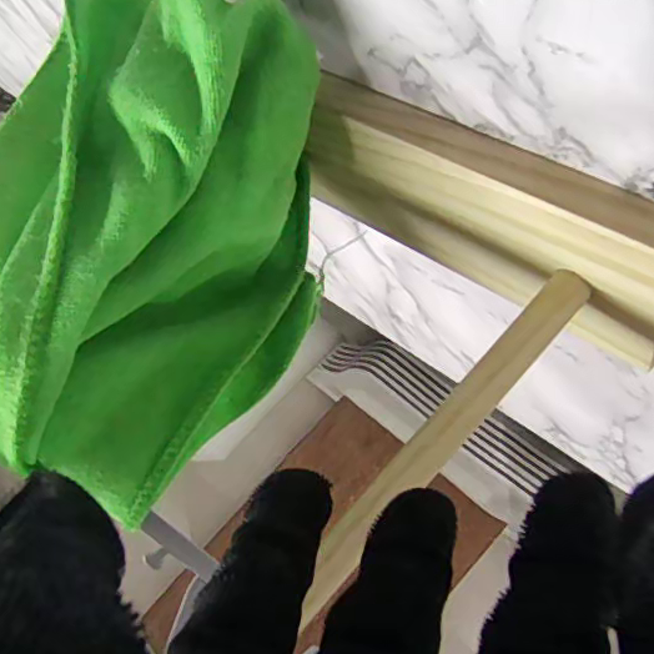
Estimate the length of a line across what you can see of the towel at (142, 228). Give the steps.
Real span ≈ 19.4 cm
Opposite edges: (3, 462), (279, 0)
Span in the image = √((279 − 3)² + (462 − 0)²) = 538 px
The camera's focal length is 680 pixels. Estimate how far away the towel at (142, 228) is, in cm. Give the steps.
Depth = focal length × real span / span in the image = 680 × 19.4 / 538 = 24.5 cm
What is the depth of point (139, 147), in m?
0.23
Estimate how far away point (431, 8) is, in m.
0.21
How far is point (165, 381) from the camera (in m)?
0.29
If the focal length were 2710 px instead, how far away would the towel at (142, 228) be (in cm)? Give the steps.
Depth = focal length × real span / span in the image = 2710 × 19.4 / 538 = 97.7 cm
